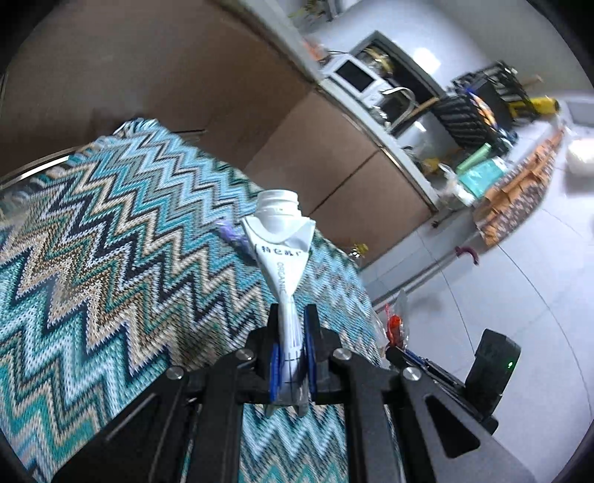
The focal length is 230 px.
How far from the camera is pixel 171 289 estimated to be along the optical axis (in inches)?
8.06

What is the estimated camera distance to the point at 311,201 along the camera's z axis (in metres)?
1.20

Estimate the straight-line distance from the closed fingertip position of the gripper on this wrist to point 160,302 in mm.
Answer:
141

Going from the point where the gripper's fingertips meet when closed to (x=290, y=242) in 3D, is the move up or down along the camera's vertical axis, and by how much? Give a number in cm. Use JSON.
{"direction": "up", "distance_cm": 3.9}

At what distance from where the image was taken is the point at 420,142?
51.52 inches

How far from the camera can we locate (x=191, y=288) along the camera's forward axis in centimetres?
22.3

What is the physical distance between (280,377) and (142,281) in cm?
17.8

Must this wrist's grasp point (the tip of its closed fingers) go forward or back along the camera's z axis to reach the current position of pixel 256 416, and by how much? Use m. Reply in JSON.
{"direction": "forward", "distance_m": 0.047}

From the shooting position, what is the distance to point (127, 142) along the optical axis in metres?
0.26

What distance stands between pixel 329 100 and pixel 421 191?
64.9 centimetres

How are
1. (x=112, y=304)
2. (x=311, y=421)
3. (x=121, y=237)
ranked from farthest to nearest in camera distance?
1. (x=311, y=421)
2. (x=121, y=237)
3. (x=112, y=304)

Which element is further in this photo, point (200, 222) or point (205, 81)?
point (205, 81)

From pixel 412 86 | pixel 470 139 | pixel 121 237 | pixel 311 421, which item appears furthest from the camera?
pixel 412 86

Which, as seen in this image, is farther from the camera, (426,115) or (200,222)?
(426,115)

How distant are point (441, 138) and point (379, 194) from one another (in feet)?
2.75

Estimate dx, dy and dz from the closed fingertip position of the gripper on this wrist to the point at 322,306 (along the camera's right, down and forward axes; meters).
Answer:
(0.046, 0.056, 0.230)

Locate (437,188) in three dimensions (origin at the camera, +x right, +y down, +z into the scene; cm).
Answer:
(81.4, -35.0, 107.4)

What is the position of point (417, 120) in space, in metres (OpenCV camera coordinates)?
(0.872, -0.923, 1.252)

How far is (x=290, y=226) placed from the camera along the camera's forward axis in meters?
0.12

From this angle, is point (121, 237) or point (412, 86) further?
point (412, 86)

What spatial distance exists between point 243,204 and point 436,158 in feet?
4.89

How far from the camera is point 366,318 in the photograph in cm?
41.3

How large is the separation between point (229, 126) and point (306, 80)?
1.366 ft

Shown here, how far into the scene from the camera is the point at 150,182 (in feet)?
0.85

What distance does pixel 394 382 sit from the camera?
64mm

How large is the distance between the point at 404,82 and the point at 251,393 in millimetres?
2101

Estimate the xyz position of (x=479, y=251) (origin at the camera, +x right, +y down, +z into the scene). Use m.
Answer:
(0.823, 0.004, 0.763)
